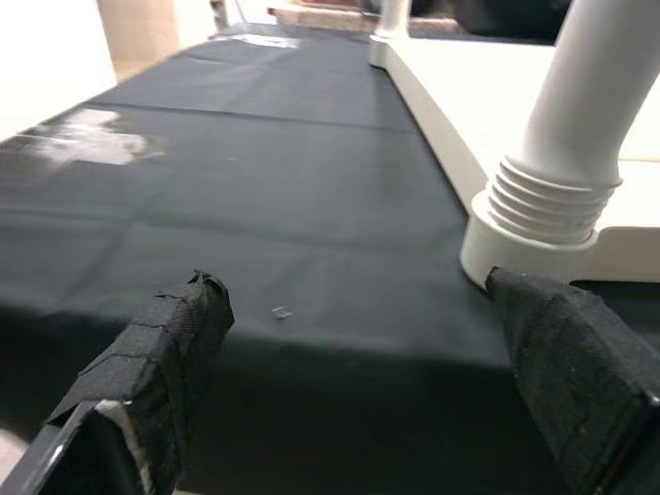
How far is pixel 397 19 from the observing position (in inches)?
23.28

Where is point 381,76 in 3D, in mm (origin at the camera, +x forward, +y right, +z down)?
(574, 68, -240)

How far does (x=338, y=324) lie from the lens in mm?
195

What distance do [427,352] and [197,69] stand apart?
0.517m

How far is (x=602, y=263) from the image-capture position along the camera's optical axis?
0.672 feet

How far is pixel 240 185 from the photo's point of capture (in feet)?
0.987

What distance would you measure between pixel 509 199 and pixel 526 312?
11.2 cm

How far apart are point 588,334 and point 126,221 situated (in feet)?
0.830

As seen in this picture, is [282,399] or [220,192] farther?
[220,192]

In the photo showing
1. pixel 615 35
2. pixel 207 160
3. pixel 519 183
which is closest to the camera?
pixel 615 35

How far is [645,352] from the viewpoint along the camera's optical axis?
0.065 meters

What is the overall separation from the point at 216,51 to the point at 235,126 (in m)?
0.332

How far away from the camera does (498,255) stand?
20.0 cm

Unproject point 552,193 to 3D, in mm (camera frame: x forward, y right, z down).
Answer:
(174, 93, -24)

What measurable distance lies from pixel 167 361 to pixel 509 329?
7.3cm

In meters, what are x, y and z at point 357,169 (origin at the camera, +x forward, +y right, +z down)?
(0.333, 0.020, -0.064)

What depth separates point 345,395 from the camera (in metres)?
0.188

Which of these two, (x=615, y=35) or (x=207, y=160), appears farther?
(x=207, y=160)

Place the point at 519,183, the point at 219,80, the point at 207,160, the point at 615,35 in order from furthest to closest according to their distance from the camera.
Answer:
the point at 219,80 > the point at 207,160 > the point at 519,183 > the point at 615,35

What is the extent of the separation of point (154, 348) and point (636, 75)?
184mm

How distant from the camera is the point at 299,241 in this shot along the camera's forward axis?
0.247 meters

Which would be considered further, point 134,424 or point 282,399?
point 282,399

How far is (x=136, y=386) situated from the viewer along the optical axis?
62mm
